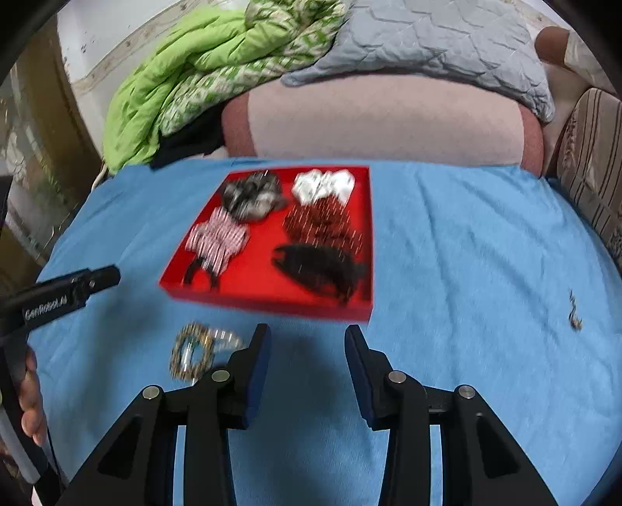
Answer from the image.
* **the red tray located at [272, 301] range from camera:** 21.5 centimetres
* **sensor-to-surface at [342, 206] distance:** 27.1 centimetres
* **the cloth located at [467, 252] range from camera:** 24.7 centimetres
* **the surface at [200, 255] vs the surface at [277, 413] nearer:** The surface at [277, 413]
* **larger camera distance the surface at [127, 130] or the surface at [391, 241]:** The surface at [127, 130]
